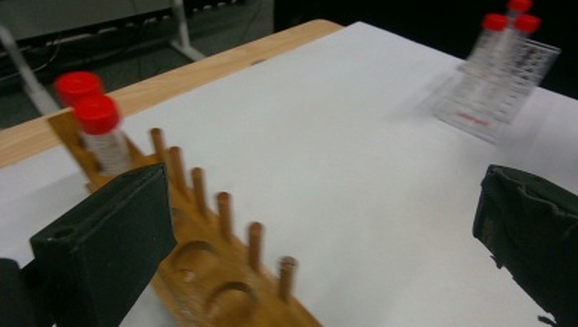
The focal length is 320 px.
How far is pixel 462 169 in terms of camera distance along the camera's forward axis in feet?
1.117

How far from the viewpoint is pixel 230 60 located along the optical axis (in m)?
0.527

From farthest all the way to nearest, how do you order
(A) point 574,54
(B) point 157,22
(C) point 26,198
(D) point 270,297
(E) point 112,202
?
(B) point 157,22 > (A) point 574,54 > (C) point 26,198 > (D) point 270,297 > (E) point 112,202

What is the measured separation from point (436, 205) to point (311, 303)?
15.8 cm

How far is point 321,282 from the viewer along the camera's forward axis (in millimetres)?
239

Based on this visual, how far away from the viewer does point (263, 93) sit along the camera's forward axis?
0.424m

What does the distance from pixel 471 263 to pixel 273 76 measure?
1.113 ft

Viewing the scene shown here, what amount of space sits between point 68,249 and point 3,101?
6.007 ft

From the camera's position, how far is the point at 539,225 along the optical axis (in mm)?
66

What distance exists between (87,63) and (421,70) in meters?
1.750

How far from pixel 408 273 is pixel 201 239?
172mm

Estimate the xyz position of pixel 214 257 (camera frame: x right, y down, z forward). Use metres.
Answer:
(-0.037, 0.047, 0.158)

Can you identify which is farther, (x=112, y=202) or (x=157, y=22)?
(x=157, y=22)

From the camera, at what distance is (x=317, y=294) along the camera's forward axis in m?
0.232

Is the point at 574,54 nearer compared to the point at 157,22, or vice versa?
the point at 574,54

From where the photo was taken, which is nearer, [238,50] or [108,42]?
[238,50]

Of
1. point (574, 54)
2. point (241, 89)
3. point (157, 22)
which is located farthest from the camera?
point (157, 22)

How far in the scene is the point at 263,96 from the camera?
418 mm

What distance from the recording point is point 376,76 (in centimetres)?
47.9

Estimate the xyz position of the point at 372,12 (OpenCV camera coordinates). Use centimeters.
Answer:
(34.0, -61.4, 127.5)

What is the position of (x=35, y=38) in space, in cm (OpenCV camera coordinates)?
(-132.2, -65.2, 165.6)

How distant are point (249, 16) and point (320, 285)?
2354mm

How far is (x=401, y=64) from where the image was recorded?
51.3cm
